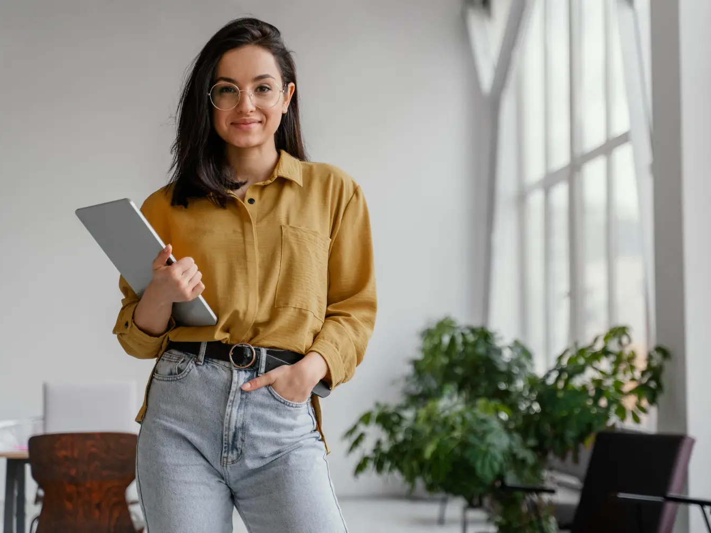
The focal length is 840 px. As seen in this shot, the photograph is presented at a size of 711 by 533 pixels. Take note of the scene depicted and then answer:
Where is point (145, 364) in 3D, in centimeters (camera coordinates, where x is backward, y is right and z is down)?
(-635, -158, 74)

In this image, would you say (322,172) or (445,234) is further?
(445,234)

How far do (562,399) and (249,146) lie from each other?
8.14 ft

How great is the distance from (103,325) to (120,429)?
7.58 ft

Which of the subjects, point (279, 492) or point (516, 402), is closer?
point (279, 492)

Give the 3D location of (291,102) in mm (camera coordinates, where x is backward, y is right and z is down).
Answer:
(-1504, -114, -294)

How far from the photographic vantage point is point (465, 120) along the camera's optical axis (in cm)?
707

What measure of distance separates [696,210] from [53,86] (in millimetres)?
5076

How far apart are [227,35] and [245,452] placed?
0.66 meters

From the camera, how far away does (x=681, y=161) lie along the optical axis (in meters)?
3.17

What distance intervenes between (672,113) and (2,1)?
5287 millimetres

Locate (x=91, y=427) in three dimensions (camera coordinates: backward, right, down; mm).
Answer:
(-4343, -1356, 826)

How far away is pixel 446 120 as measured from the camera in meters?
7.04

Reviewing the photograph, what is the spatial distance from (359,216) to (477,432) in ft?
7.67

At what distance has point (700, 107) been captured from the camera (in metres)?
3.19

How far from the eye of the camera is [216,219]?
4.44ft

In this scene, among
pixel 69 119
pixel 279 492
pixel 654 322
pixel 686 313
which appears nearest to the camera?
pixel 279 492

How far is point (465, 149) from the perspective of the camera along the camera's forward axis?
7.05 m

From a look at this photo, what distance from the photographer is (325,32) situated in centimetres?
690

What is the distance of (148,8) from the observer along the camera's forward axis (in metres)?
6.72

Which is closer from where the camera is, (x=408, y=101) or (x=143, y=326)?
(x=143, y=326)

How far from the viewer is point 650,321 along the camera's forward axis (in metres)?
4.05

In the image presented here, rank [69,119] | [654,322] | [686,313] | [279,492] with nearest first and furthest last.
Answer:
[279,492]
[686,313]
[654,322]
[69,119]
